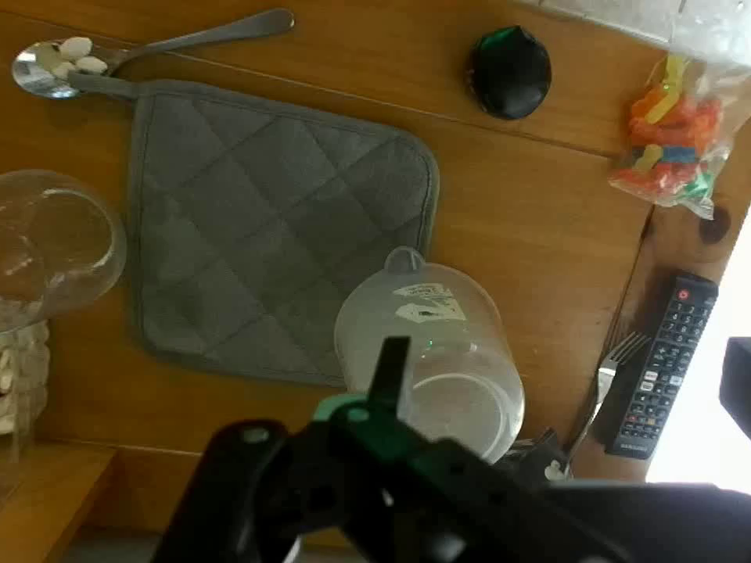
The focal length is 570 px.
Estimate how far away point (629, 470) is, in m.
0.534
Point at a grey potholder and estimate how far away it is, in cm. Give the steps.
Pixel: (269, 219)
Edge pixels: (218, 370), (261, 99)
Apparent span = sqrt((261 - 218)^2 + (370 - 99)^2) = 274 px
Real span ≈ 20.8 cm
Distance from the camera = focal length * real span / apparent span = 570 * 20.8 / 274 = 43.3 cm
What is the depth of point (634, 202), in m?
0.452
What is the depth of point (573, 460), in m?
0.522
